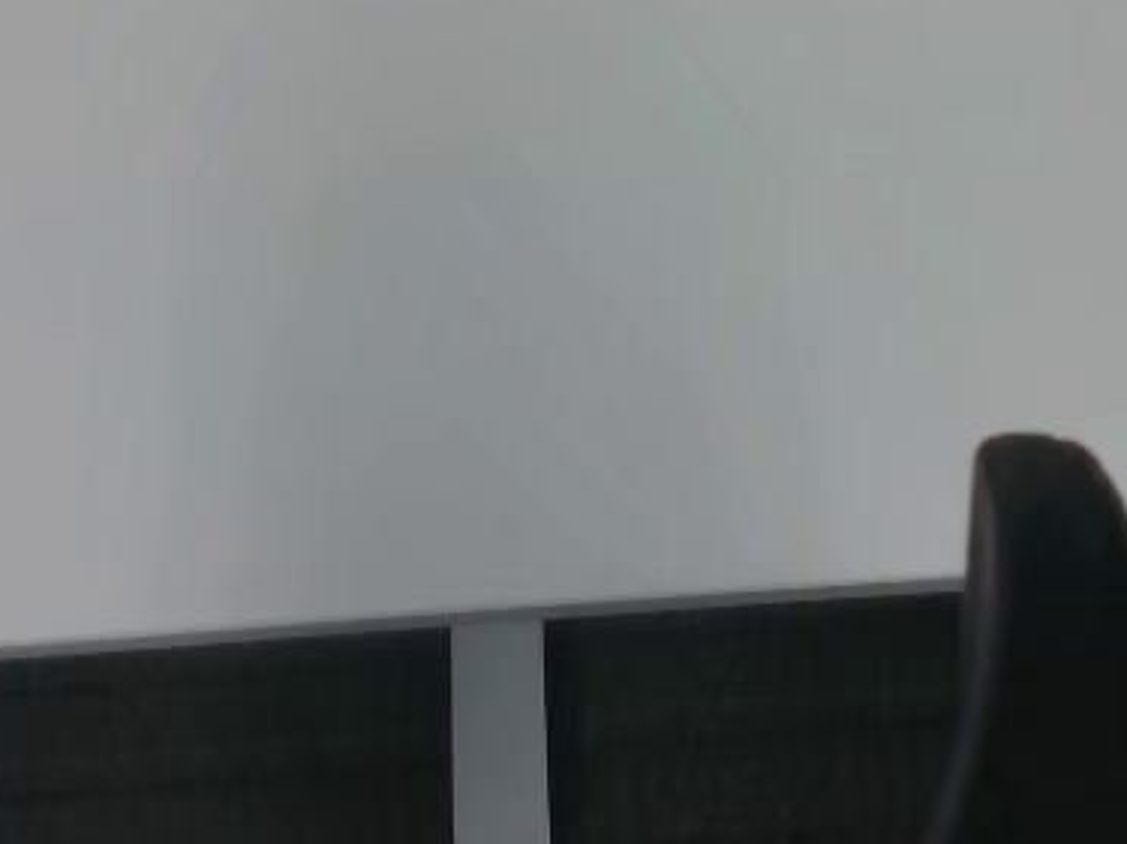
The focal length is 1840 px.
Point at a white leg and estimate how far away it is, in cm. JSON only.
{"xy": [503, 788], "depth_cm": 119.6}
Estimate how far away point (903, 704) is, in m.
1.214
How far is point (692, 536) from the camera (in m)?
0.473
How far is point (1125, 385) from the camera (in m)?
0.484
